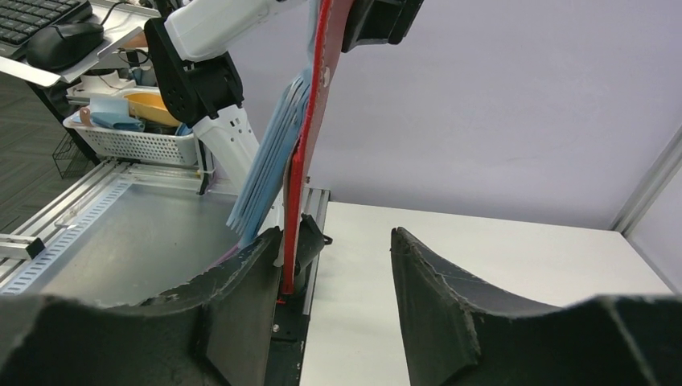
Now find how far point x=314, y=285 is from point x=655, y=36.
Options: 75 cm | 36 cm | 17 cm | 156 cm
75 cm
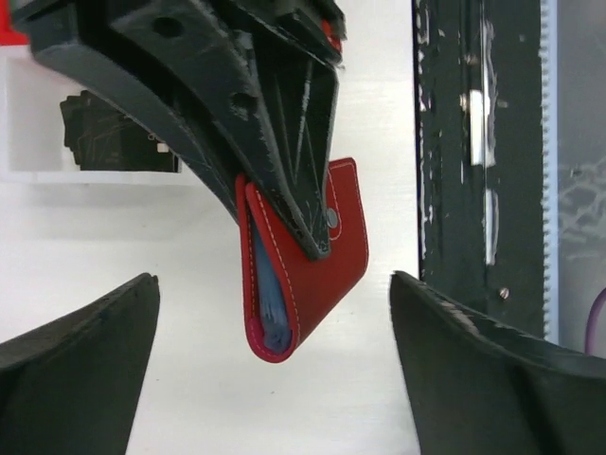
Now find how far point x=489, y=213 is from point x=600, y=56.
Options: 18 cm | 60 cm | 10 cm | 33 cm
18 cm
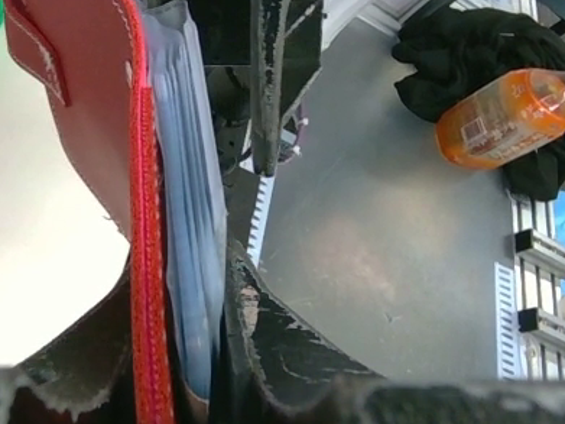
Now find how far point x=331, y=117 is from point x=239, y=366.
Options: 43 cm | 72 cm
72 cm
